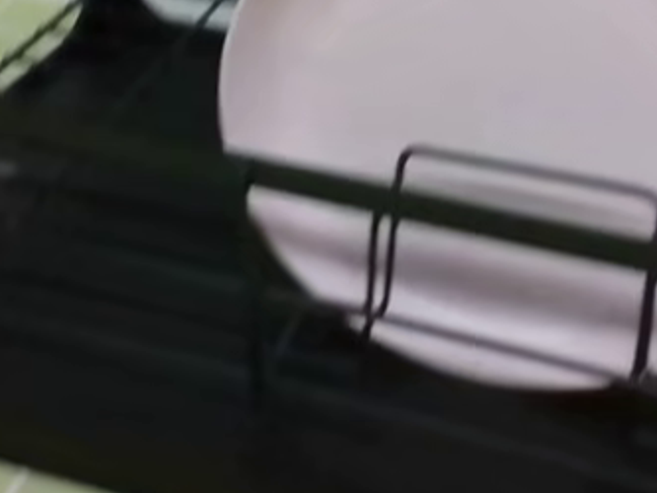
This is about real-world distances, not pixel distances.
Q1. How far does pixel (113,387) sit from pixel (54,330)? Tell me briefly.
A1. It comes to 3.7 centimeters.

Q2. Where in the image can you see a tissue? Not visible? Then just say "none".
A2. none

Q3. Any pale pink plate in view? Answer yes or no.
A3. Yes

